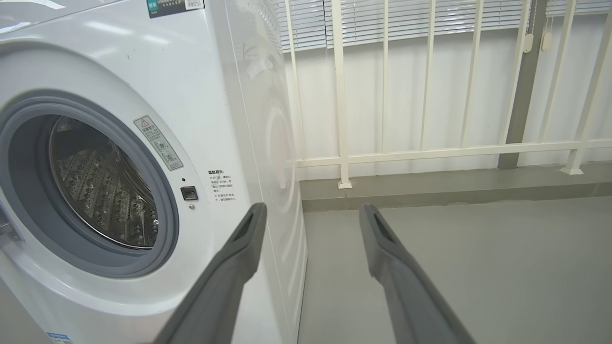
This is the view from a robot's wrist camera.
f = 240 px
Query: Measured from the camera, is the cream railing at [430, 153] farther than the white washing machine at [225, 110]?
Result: Yes.
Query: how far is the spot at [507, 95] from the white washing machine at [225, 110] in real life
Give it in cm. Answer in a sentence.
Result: The white washing machine at [225, 110] and the spot at [507, 95] sit about 143.9cm from each other.
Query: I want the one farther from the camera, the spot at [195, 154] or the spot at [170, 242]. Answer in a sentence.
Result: Of the spot at [195, 154] and the spot at [170, 242], the more distant from the viewpoint is the spot at [170, 242].
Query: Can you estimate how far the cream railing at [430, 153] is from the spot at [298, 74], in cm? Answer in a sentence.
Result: The distance from the spot at [298, 74] to the cream railing at [430, 153] is 80.4cm.
